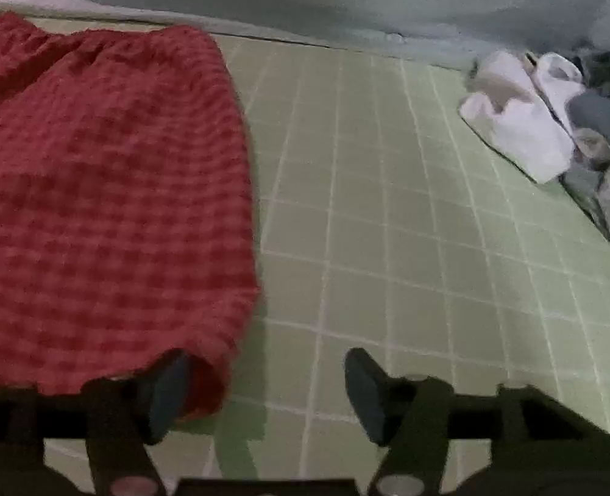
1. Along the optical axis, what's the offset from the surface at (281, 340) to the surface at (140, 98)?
0.089 m
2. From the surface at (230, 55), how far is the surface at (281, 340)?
0.317 m
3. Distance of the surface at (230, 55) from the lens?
0.415 m
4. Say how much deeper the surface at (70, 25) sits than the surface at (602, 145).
0.058 m
